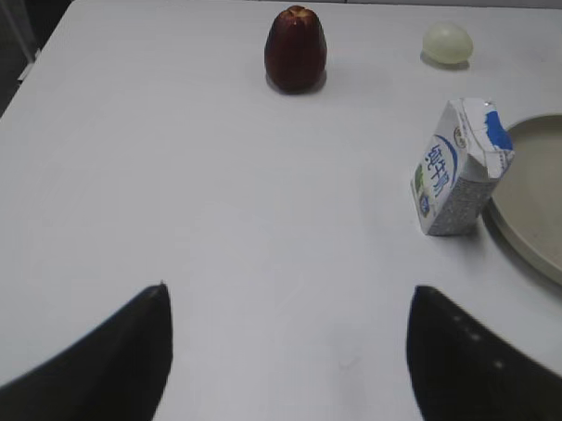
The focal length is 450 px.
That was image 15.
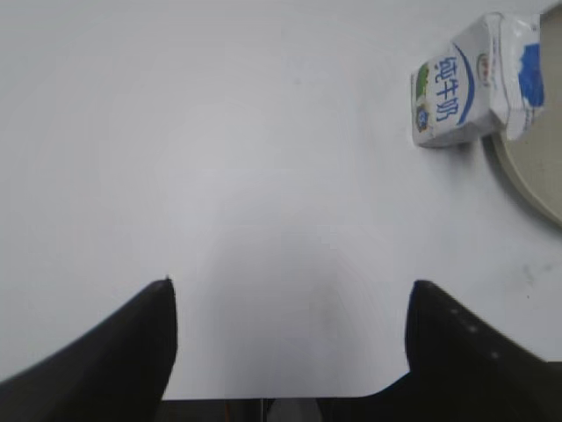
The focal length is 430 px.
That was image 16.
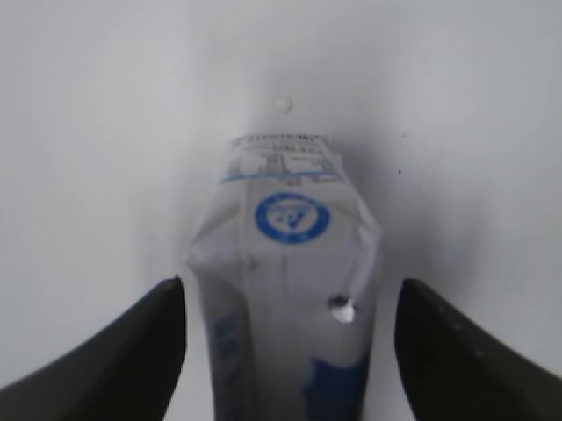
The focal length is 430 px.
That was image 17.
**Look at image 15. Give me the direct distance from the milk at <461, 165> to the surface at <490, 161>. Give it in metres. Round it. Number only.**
0.02

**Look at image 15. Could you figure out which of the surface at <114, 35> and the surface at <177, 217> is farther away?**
surface at <114, 35>

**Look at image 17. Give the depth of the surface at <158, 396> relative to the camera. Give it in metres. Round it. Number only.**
0.10

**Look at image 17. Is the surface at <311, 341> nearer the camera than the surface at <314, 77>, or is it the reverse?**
surface at <311, 341>

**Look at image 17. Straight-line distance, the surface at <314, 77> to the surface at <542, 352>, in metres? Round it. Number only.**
0.17

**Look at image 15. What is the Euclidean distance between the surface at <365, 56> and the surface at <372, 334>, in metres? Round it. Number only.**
0.38

